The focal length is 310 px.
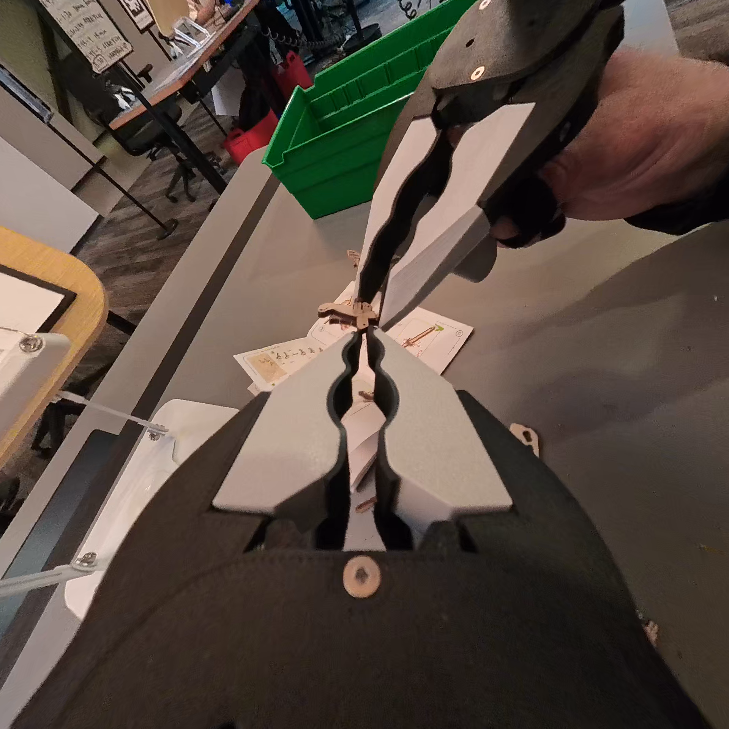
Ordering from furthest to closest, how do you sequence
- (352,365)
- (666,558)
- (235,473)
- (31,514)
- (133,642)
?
(31,514) → (666,558) → (352,365) → (235,473) → (133,642)

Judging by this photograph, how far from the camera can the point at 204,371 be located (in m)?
0.409

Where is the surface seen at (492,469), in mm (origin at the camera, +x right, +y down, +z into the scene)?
(30, 24, 71)

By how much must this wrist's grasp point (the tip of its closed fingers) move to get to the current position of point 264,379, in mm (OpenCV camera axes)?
(-93, 29, 134)

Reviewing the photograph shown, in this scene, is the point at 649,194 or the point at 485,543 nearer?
the point at 485,543

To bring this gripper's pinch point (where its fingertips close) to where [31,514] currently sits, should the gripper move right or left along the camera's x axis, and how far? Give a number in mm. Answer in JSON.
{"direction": "left", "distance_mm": 454}

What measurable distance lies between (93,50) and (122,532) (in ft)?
5.435

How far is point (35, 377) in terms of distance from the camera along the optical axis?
206mm

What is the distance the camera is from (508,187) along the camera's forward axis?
116 millimetres

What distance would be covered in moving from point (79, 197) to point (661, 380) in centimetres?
580.2

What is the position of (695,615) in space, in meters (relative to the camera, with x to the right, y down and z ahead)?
(0.163, 0.124, 0.151)

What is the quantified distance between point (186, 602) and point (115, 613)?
1.3 cm

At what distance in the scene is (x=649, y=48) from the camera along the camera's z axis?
1.139 ft

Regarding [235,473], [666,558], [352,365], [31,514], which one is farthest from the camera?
[31,514]

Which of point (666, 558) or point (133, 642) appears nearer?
point (133, 642)

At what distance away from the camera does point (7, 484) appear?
1.751 metres

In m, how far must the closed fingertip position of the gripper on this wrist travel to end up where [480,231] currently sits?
0.067

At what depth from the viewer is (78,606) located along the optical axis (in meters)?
0.306

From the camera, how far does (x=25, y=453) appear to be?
187.5cm

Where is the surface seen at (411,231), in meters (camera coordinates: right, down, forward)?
(0.025, -0.071, 0.163)

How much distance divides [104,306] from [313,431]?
259 mm

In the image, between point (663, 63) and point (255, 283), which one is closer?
point (663, 63)

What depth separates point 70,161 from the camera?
12.737 ft

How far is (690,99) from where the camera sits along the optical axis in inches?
5.28

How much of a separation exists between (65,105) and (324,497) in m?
6.980

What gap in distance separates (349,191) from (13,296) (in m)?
0.363

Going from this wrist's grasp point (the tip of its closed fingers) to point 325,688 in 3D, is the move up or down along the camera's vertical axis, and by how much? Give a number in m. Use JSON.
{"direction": "down", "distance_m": 0.057}
